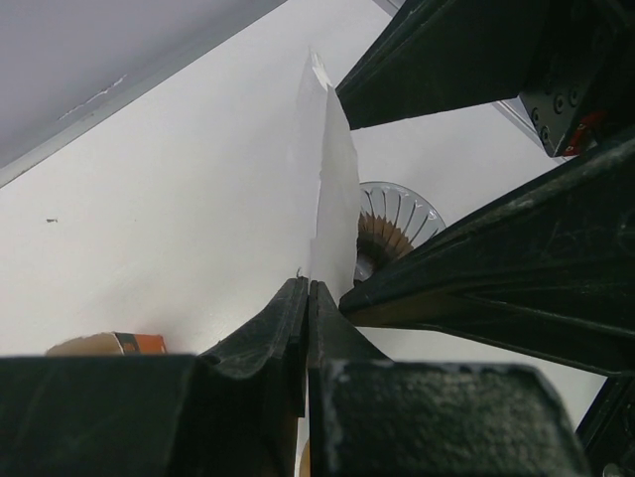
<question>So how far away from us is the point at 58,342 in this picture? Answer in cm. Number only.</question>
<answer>41.7</answer>
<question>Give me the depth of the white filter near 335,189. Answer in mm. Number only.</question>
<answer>135</answer>
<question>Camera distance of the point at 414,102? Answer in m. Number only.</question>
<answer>0.151</answer>
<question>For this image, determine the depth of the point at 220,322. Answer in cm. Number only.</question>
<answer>44.8</answer>
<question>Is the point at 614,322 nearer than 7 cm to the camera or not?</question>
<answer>no</answer>
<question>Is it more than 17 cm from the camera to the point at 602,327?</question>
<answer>no</answer>
